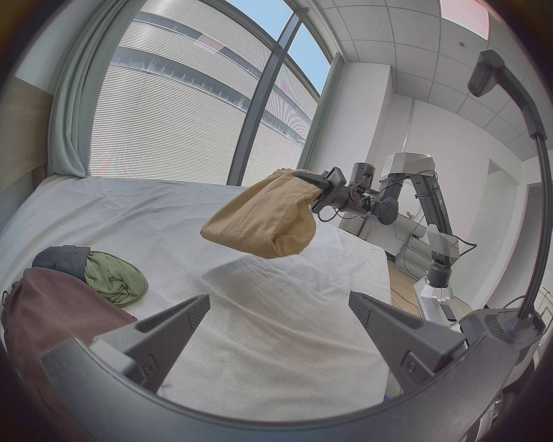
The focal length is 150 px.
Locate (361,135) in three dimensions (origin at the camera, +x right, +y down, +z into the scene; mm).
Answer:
(1179, -1184, 1694)

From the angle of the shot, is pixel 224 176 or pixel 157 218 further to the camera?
pixel 224 176

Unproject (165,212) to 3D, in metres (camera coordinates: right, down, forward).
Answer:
(-0.436, -0.034, 0.504)

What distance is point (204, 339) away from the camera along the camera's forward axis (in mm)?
189

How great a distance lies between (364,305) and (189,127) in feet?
4.703

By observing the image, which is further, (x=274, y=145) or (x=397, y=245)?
(x=397, y=245)

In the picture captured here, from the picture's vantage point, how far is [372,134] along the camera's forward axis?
1.621 m

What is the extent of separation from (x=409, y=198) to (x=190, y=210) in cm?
285.8

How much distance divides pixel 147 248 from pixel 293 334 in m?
0.407

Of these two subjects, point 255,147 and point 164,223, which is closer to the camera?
point 164,223

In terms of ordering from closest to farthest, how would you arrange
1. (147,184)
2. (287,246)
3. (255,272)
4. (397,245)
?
(287,246), (255,272), (147,184), (397,245)

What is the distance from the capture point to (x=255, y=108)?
1275 millimetres

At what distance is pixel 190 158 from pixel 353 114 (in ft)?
7.087

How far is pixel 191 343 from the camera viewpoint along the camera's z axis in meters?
0.175

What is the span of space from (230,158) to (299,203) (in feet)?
4.798

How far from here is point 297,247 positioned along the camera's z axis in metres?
0.225

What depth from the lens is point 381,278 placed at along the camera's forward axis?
1.889ft

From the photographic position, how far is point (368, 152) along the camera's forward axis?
5.638ft

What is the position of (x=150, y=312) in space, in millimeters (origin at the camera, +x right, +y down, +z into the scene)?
(-220, 161, 185)

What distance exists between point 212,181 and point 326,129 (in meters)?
1.746

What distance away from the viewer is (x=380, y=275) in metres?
0.605

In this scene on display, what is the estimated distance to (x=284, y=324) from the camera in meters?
0.271

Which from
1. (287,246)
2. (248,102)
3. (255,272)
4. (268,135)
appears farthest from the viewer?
(268,135)
